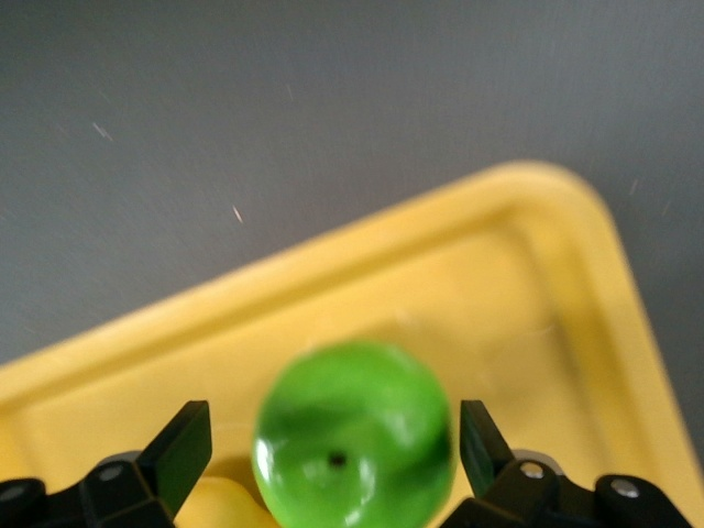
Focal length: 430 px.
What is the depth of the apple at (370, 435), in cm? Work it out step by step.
Actual size ~ 7.2 cm
Edge pixels: (254, 435), (451, 435)
Size in the image = 451 - 254 = 197 px
Distance from the camera = focal length * actual size / size in the image = 430 * 7.2 / 197 = 15.7 cm
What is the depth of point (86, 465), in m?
0.223
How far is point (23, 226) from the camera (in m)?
0.213
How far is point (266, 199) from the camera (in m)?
0.203
